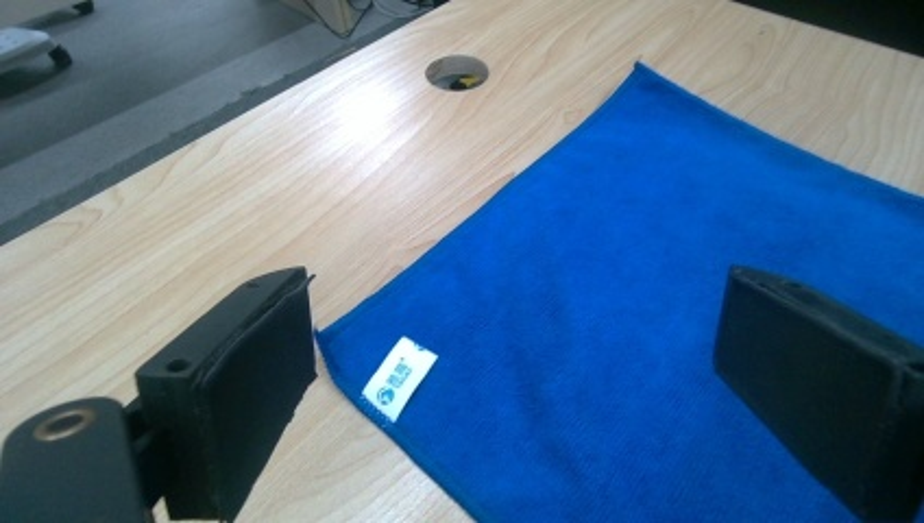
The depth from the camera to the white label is 8.6 inches.
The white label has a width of 0.7 inches.
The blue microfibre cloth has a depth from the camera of 8.0 inches.
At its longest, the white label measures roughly 1.3 inches.
